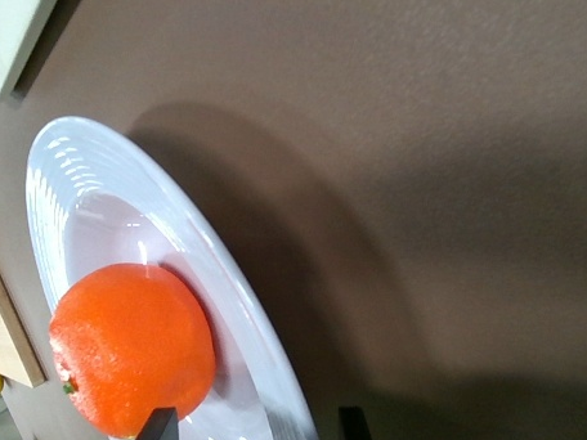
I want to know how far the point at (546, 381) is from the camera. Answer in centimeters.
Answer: 11.4 cm
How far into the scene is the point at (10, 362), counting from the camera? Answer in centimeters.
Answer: 65.5 cm
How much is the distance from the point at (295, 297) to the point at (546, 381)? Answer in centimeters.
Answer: 8.4 cm
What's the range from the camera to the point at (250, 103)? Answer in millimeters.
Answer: 160 mm
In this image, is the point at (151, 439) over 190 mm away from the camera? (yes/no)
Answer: no
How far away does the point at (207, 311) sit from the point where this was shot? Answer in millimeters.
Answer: 208 mm
